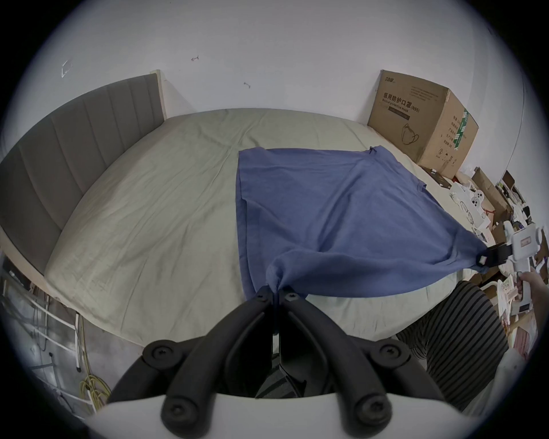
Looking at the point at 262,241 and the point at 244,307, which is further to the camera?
the point at 262,241

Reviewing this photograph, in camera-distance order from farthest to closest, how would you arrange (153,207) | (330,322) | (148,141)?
(148,141) > (153,207) > (330,322)

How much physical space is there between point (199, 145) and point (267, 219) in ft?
1.30

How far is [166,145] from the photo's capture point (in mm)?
485

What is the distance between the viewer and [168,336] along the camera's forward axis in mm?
141

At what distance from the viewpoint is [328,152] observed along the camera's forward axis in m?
0.48

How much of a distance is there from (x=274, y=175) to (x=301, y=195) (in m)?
0.08

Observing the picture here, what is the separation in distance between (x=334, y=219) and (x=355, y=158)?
31.4 cm

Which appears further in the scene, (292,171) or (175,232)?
(292,171)

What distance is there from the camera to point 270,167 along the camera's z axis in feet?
1.26

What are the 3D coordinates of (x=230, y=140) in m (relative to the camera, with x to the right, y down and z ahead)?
(-0.152, -0.272, 0.500)

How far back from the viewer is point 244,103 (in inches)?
34.80

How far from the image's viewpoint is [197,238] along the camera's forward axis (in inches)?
9.60

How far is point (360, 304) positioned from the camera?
7.62 inches

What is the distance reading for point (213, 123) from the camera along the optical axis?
2.105ft

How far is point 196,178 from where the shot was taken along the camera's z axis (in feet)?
1.14

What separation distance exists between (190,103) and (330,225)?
1169 mm

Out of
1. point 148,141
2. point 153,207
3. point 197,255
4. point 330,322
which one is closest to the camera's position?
point 330,322

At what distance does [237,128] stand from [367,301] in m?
0.69

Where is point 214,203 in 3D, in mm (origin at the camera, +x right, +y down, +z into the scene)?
(-116, -31, 296)

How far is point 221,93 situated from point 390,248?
1.18 m

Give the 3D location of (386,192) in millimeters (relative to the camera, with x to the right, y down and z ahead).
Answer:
(298, -75, 364)

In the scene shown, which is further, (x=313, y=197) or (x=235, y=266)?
(x=313, y=197)
